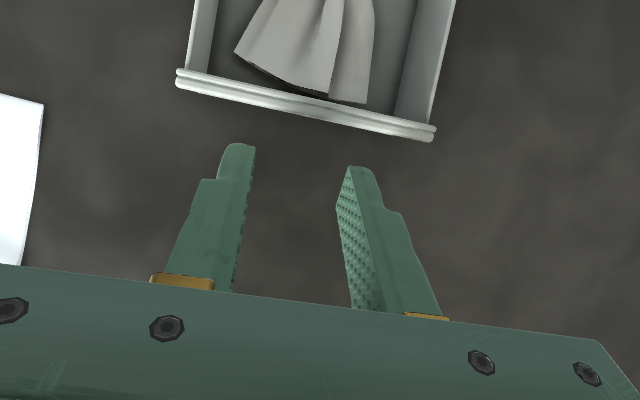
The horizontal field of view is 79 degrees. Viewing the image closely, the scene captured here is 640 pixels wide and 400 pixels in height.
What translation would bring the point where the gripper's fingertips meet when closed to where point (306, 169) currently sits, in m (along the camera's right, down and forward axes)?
(0.002, -0.007, 0.044)

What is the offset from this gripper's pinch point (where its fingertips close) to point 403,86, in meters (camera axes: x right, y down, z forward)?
(0.048, -0.045, 0.034)

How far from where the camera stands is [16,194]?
0.176 metres

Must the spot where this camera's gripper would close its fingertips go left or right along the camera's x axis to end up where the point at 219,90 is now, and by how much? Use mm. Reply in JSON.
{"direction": "left", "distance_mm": 26}

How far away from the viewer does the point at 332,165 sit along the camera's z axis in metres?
0.198

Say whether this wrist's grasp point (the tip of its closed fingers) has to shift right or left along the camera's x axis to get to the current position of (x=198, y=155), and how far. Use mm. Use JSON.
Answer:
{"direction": "left", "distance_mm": 49}

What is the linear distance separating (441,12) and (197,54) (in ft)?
0.321

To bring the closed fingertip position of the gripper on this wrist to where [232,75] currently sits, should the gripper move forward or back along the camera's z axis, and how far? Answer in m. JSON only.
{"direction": "forward", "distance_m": 0.027}

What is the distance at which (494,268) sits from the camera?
0.220 metres

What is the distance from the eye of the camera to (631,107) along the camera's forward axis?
0.219m

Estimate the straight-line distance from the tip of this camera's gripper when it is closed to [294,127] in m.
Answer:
0.048

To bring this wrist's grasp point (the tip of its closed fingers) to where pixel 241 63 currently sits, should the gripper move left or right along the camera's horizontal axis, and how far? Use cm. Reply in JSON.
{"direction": "left", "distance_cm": 2.7}

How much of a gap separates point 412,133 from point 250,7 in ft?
0.311

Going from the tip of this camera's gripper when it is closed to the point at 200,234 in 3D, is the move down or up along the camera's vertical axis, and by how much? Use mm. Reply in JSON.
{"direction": "down", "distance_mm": 17}

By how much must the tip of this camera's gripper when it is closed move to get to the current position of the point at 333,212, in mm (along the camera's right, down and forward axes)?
(16, 15, 49)

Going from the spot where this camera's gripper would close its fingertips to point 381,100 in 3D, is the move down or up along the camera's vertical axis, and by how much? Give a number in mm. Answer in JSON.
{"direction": "up", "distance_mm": 40}

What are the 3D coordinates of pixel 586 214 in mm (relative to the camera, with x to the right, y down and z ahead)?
(153, 8, 224)

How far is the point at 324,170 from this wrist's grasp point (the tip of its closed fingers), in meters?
0.047

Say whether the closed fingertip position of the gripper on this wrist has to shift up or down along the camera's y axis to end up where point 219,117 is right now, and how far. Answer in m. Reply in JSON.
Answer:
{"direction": "up", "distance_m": 0.031}

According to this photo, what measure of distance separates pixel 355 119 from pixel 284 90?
5.4 centimetres
